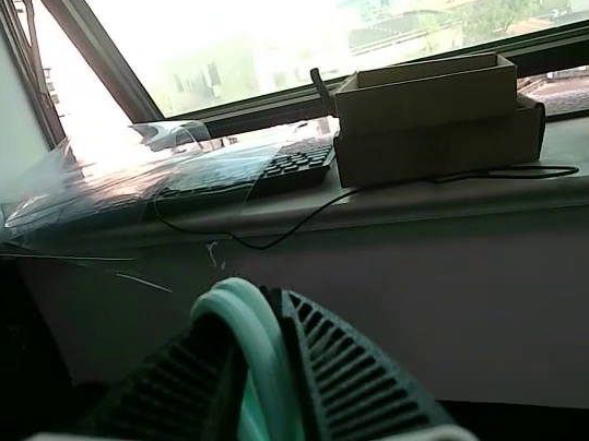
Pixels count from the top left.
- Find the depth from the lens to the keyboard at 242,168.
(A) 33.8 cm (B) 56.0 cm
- B
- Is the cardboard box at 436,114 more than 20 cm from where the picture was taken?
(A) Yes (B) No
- A
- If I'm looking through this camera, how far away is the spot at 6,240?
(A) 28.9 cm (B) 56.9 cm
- B
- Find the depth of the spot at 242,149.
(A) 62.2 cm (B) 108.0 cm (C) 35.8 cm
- A
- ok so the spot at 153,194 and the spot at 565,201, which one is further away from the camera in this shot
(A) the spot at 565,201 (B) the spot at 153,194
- B
